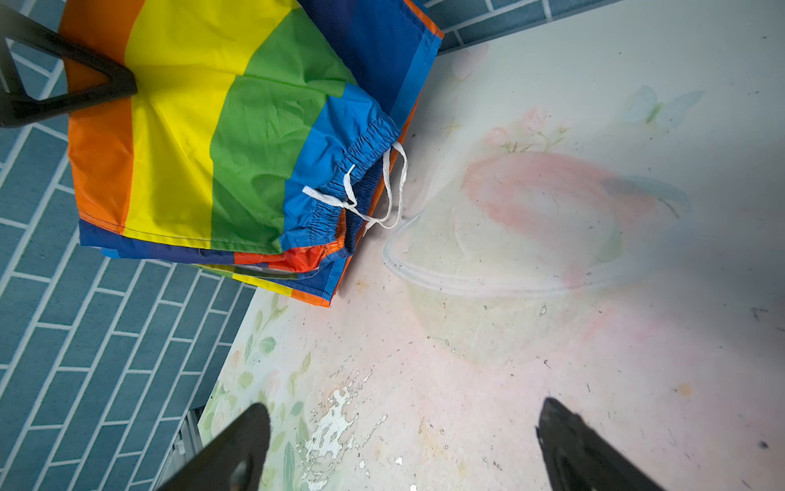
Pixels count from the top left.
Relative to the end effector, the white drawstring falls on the left.
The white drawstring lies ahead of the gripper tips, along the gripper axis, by 19 centimetres.
